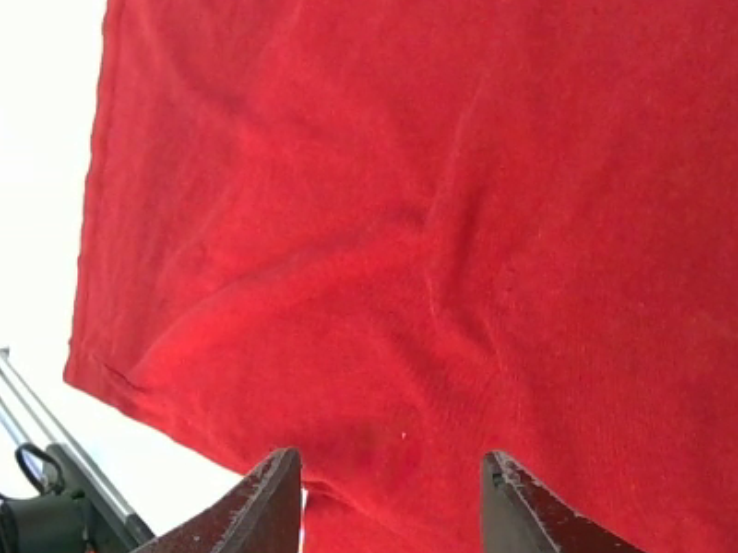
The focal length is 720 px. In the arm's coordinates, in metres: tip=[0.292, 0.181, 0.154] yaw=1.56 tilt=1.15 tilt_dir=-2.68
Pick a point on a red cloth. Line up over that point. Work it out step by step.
Red cloth: at (606, 207)
Where the gripper would land: (674, 444)
Gap right in the picture: about -0.021 m
Gap up in the picture: about 0.085 m
Picture right, in the arm's axes = (cos(yaw), sin(yaw)) = (cos(1.56), sin(1.56)) = (0.011, 1.000)
Picture up, in the arm's axes = (-sin(yaw), cos(yaw)) = (-1.000, 0.011)
Move = gap right * picture right + gap up * picture up = -0.021 * (0.011, 1.000) + 0.085 * (-1.000, 0.011) = (-0.085, -0.020) m
New position = tip + move = (0.292, 0.181) + (-0.085, -0.020) = (0.207, 0.161) m
Length of the move = sqrt((-0.085)^2 + (-0.020)^2) = 0.087 m
Already lined up (within 0.02 m)? 0.087 >= 0.02, so no
